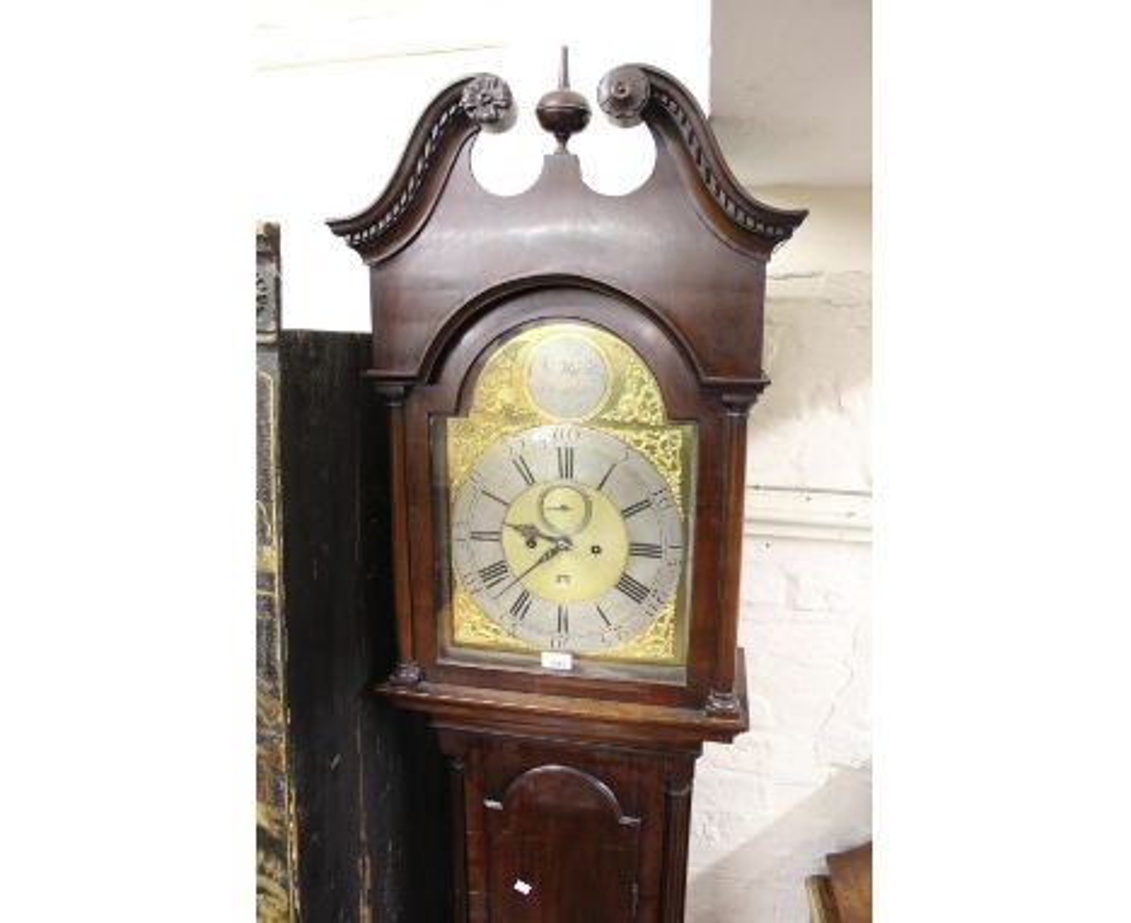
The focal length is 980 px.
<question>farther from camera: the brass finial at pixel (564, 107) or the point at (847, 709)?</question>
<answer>the point at (847, 709)</answer>
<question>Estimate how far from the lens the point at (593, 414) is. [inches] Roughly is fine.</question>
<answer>49 in</answer>
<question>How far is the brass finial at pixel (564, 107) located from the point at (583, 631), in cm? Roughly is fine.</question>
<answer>67 cm</answer>
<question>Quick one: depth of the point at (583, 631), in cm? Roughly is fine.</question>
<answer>130 cm</answer>
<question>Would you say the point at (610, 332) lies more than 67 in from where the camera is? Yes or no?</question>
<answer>no</answer>
